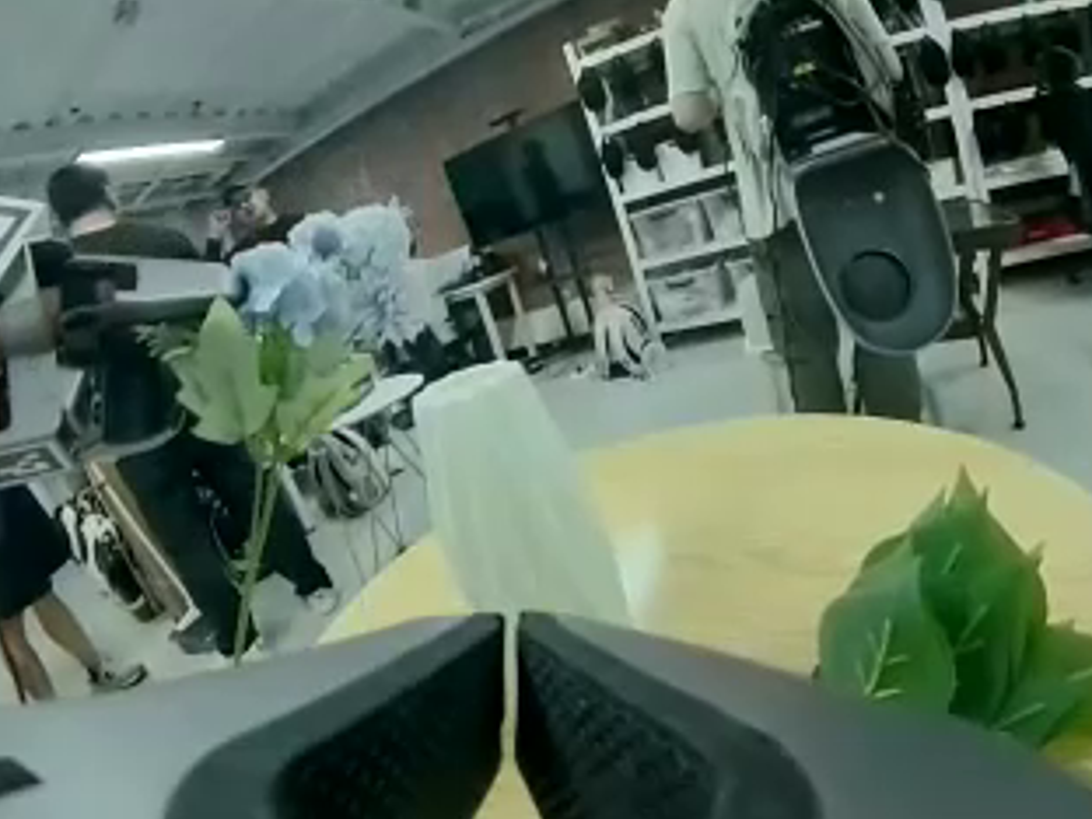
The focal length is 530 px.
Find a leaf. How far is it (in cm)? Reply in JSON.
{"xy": [883, 649], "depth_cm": 15.1}
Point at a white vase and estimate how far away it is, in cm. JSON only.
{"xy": [509, 498], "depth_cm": 19.7}
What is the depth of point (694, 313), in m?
3.101
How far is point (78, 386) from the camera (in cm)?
23.3
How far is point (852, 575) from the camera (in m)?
0.298
